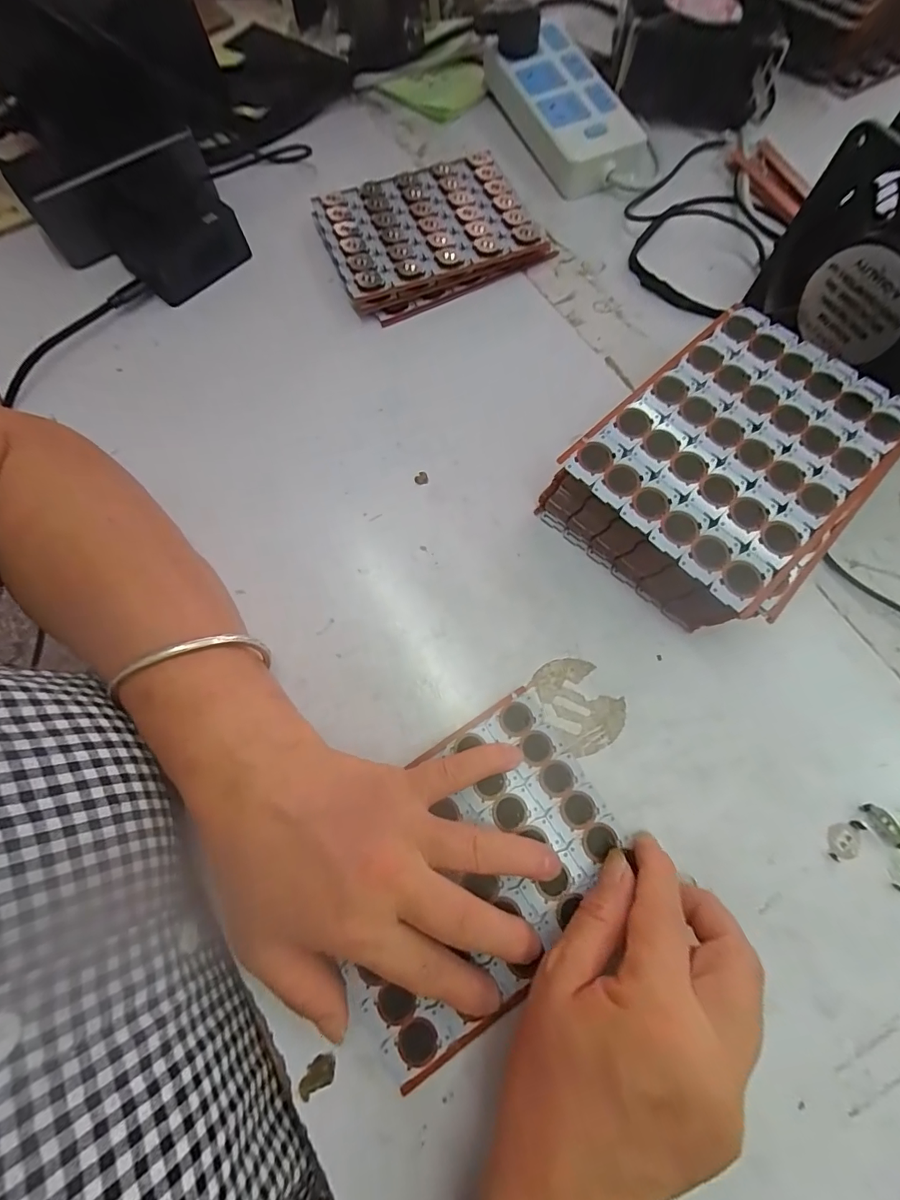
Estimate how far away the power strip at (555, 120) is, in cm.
38.6
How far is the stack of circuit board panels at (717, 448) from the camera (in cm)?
26.7
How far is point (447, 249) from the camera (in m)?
0.344
